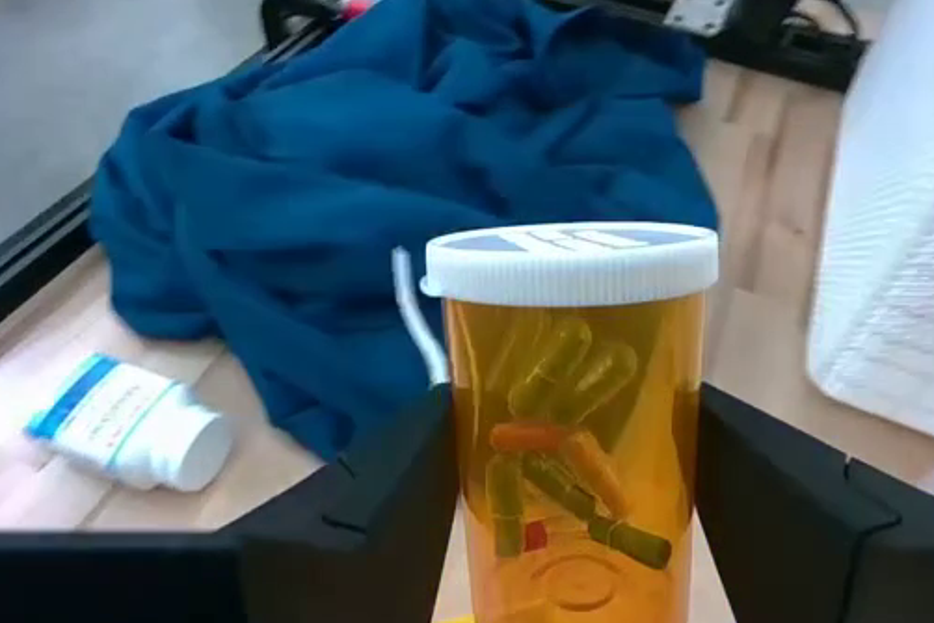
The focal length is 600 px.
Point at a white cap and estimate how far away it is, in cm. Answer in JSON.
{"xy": [572, 259], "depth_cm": 8.2}
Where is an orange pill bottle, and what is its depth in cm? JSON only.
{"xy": [572, 432], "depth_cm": 8.8}
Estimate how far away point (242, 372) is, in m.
0.346
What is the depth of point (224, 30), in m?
2.236
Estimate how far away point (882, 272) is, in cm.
27.6
